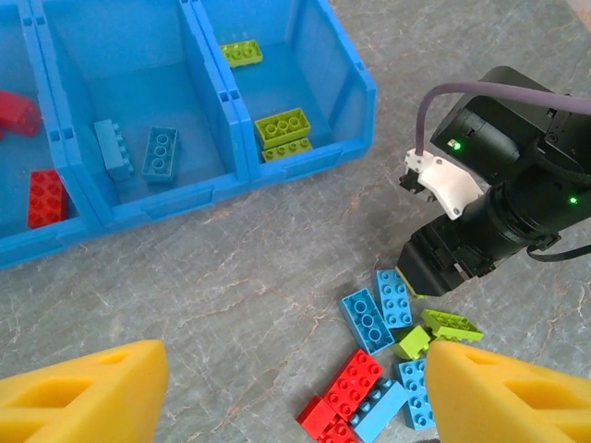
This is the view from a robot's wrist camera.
> one word, left or right: which side of the green brick @ column 278, row 129 is the bright blue three-compartment plastic tray @ column 138, row 64 on in the picture?
Left
> Is the light blue lego @ column 364, row 318 narrow enough for a 20mm grip? Write 1 for yes and 0 for no.
0
> In the wrist camera's frame, what's the left/right, up/down and forward/back translation from the light blue lego @ column 364, row 318 to the bright blue three-compartment plastic tray @ column 138, row 64? Use mm. No need to be exact.
Left 278mm, up 311mm, forward 72mm
> To bring the light blue lego @ column 364, row 318 over to the green brick @ column 278, row 129, does the robot need to move it down or up in the image?
Up
